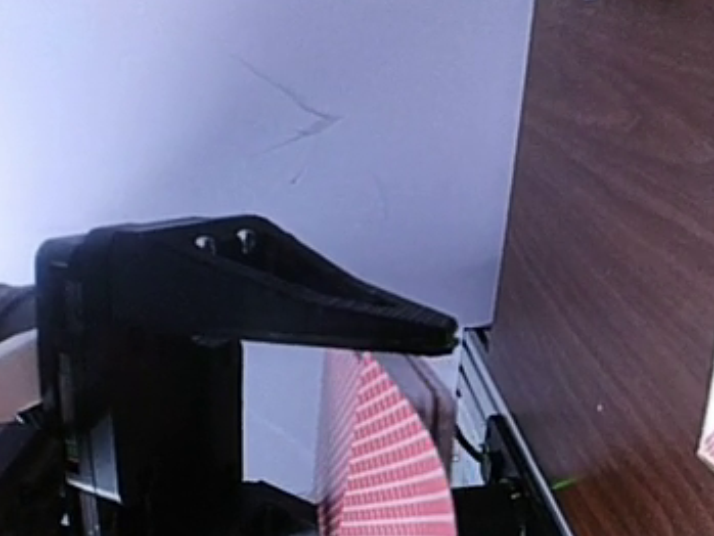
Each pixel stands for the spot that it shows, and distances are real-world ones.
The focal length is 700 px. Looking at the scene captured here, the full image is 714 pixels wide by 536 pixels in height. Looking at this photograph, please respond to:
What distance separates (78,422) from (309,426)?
0.55m

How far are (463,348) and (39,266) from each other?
1.841 feet

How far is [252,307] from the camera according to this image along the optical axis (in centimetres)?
15.6

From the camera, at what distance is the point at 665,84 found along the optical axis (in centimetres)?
31.6

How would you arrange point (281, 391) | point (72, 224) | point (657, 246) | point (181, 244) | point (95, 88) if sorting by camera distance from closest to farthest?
point (181, 244), point (657, 246), point (95, 88), point (72, 224), point (281, 391)

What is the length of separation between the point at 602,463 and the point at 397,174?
0.31 meters

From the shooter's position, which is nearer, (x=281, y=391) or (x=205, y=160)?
(x=205, y=160)

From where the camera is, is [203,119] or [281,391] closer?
[203,119]

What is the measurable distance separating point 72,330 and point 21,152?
460 millimetres

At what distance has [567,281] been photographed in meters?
0.44

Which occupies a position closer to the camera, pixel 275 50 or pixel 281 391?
pixel 275 50

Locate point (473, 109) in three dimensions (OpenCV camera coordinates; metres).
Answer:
(0.097, -0.135, 0.573)

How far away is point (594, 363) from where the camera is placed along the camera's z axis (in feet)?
1.33

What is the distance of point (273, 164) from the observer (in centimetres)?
58.3

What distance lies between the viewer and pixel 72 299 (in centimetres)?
16.3

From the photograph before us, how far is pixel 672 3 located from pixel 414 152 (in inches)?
11.96

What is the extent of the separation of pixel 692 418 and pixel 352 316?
22.1cm

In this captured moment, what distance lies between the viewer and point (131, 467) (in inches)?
6.64

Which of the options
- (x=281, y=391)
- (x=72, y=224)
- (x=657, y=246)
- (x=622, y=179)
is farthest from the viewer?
(x=281, y=391)

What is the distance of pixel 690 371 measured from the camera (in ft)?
0.98

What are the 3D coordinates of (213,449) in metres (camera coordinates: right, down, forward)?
(-0.046, 0.056, 0.210)

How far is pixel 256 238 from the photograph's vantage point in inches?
7.48

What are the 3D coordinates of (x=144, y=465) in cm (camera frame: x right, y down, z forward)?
(-5.8, 5.1, 17.4)
